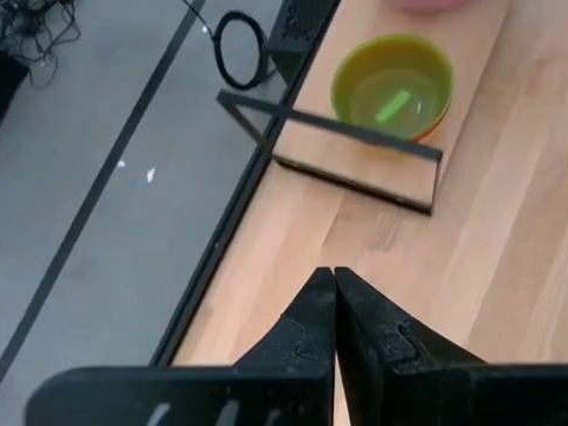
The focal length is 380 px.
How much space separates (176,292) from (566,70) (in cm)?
132.9

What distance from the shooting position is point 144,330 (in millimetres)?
1442

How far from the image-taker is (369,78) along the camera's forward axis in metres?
0.406

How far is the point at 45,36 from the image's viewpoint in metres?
2.066

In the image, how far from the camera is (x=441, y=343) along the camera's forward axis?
0.060 m

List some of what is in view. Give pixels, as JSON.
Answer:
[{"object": "shelf", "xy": [360, 133]}]

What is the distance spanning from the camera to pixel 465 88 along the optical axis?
420 millimetres

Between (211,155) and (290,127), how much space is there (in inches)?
44.46

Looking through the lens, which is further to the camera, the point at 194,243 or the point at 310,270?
the point at 194,243

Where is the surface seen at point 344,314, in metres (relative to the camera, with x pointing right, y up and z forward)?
(0.013, -0.022, 0.083)

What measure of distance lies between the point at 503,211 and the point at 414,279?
4.90 inches

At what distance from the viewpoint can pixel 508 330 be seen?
0.377 metres

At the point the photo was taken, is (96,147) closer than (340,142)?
No

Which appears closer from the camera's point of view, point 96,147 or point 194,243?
point 194,243

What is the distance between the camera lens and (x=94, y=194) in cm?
168.9

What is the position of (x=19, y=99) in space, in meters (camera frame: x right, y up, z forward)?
(-1.342, 0.574, 2.001)

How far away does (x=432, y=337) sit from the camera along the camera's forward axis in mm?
62

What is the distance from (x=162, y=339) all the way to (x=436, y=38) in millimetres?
486
